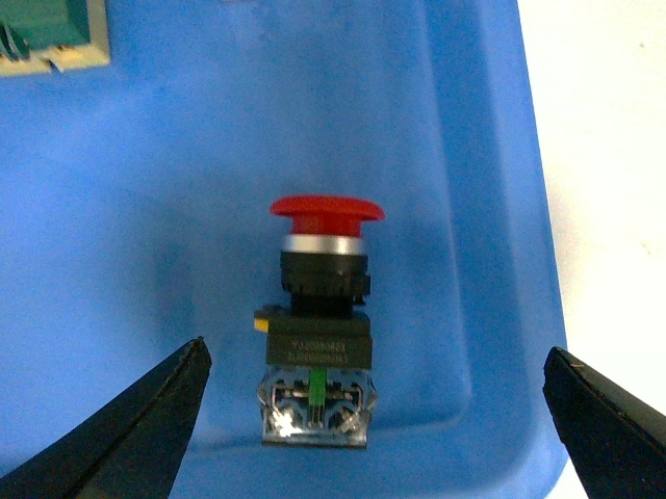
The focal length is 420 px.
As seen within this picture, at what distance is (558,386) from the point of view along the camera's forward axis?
9.4 cm

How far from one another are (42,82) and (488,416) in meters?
0.212

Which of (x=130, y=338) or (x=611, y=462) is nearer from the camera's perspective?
(x=611, y=462)

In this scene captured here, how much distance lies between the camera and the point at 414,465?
0.139 m

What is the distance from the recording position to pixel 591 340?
0.540 ft

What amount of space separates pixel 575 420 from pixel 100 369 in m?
0.157

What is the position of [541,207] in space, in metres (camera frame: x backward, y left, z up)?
(-0.138, -0.070, 0.016)

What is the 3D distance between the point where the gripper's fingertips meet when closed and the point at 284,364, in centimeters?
3.4

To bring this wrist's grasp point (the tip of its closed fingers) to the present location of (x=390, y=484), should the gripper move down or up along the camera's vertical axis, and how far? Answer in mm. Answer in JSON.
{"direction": "down", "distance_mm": 54}

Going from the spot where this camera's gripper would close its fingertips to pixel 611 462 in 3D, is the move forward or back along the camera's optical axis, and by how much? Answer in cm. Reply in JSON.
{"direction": "back", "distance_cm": 2.3}

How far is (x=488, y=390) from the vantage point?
0.482 feet

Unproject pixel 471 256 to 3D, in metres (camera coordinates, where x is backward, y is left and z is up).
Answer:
(-0.154, -0.052, 0.000)

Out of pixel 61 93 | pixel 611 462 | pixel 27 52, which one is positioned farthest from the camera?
pixel 61 93

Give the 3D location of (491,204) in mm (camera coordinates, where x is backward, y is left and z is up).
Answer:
(-144, -55, 18)

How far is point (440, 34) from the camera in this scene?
0.535 feet

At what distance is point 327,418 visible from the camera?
0.403 feet

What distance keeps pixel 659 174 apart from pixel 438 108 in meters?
0.097

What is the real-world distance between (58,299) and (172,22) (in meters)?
0.120

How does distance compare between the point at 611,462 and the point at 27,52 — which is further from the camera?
the point at 27,52

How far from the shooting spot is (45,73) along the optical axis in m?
0.164

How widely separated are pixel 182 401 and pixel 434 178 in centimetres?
12.3

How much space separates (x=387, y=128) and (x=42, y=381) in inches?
6.49

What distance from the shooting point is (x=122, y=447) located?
6.8 cm

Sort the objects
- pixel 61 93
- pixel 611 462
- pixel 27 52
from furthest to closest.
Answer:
1. pixel 61 93
2. pixel 27 52
3. pixel 611 462

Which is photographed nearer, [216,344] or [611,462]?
[611,462]

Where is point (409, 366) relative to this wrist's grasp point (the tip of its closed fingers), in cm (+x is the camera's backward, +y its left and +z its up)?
(-5.5, -2.0, -2.1)

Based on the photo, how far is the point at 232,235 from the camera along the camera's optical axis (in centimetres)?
16.1
